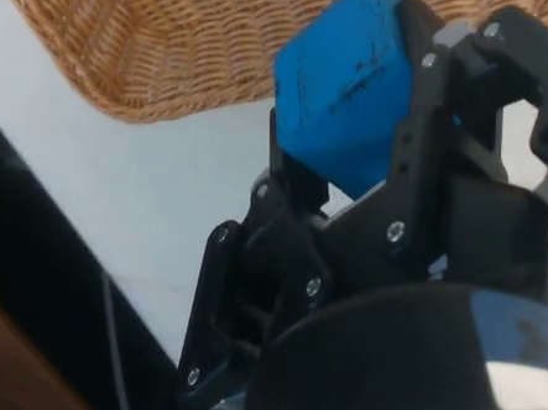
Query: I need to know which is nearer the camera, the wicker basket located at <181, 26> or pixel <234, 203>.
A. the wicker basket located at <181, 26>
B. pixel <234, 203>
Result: A
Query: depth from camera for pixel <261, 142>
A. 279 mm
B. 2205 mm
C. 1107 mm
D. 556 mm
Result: D
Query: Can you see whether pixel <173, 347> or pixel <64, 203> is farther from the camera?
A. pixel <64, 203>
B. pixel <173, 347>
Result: B
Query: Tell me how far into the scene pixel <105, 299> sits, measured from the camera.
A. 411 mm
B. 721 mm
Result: B
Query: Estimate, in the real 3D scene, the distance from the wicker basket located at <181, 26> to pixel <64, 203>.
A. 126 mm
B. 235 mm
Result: B
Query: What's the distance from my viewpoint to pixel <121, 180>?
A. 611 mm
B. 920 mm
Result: A
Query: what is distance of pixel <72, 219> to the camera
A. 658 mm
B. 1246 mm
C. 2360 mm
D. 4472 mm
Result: A
